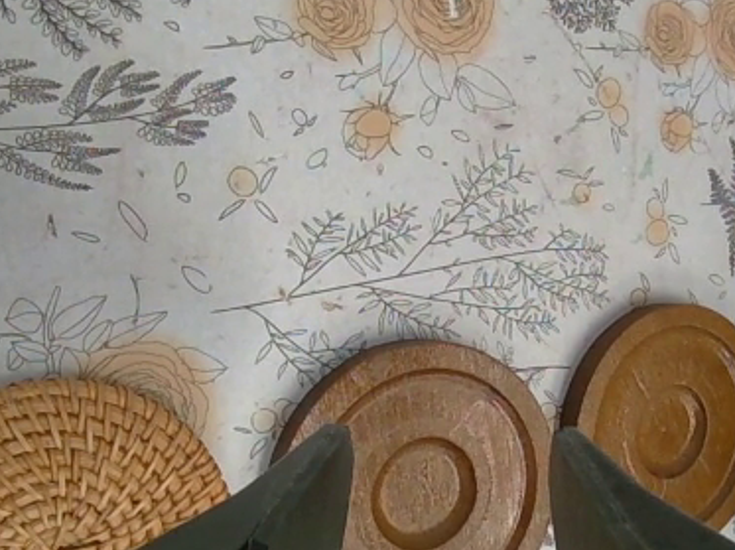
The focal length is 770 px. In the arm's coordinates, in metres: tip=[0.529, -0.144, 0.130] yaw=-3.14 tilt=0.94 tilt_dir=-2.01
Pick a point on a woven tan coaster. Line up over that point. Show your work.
Woven tan coaster: at (42, 480)
Where the gripper would land: (272, 384)
Gap right in the picture: about -0.066 m
Gap up in the picture: about -0.023 m
Picture right, in the arm's axes = (cos(yaw), sin(yaw)) = (cos(-3.14), sin(-3.14)) = (-1.000, -0.002)
Picture up, in the arm's axes = (-sin(yaw), cos(yaw)) = (0.002, -1.000)
Move = gap right * picture right + gap up * picture up = -0.066 * (-1.000, -0.002) + (-0.023) * (0.002, -1.000) = (0.066, 0.023) m
Target = tip + move = (0.529, -0.144) + (0.066, 0.023) = (0.595, -0.121) m
Distance to move = sqrt(0.066^2 + 0.023^2) = 0.070 m
Already lined up (within 0.02 m)? 0.070 >= 0.02, so no
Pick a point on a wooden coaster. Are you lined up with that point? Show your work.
Wooden coaster: at (450, 432)
Where the gripper would land: (272, 384)
Gap right in the picture: about 0.060 m
Gap up in the picture: about -0.019 m
Picture right, in the arm's axes = (cos(yaw), sin(yaw)) = (cos(-3.14), sin(-3.14)) = (-1.000, -0.002)
Picture up, in the arm's axes = (-sin(yaw), cos(yaw)) = (0.002, -1.000)
Move = gap right * picture right + gap up * picture up = 0.060 * (-1.000, -0.002) + (-0.019) * (0.002, -1.000) = (-0.060, 0.019) m
Target = tip + move = (0.529, -0.144) + (-0.060, 0.019) = (0.469, -0.125) m
Distance to move = sqrt((-0.060)^2 + 0.019^2) = 0.063 m
Lined up (within 0.02 m)? 0.063 >= 0.02, so no
